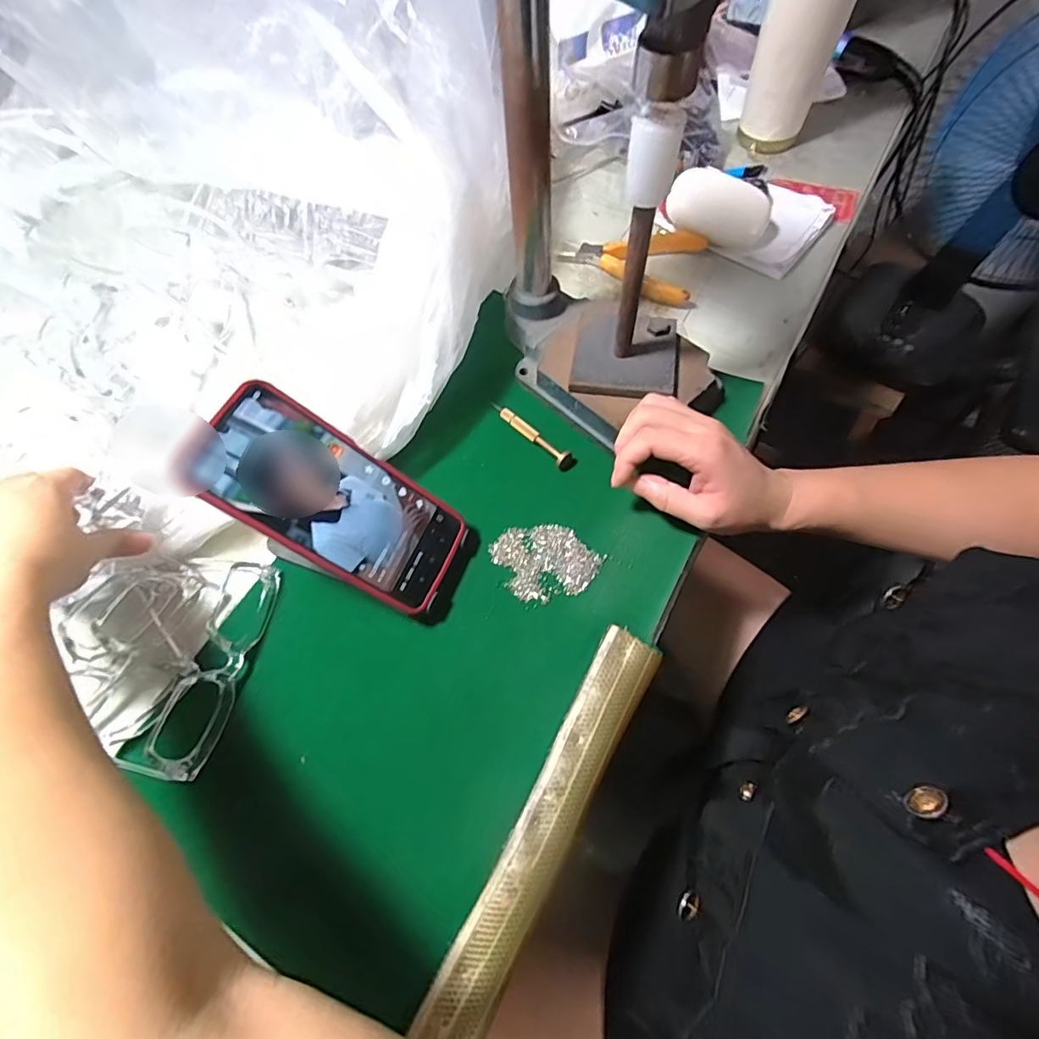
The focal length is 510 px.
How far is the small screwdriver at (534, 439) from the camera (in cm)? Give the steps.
Opposite edges: (497, 406), (571, 469)
Actual size across the view: about 7.8 cm
Size in the image = sqrt((571 - 497)^2 + (469 - 406)^2) = 97 px
Distance from the camera = focal length * actual size / size in the image = 510 * 7.8 / 97 = 41.0 cm
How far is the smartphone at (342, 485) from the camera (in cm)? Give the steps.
Opposite edges: (209, 424), (453, 587)
Actual size across the view: about 18.8 cm
Size in the image = sqrt((453 - 209)^2 + (587 - 424)^2) = 293 px
Distance from the camera = focal length * actual size / size in the image = 510 * 18.8 / 293 = 32.7 cm
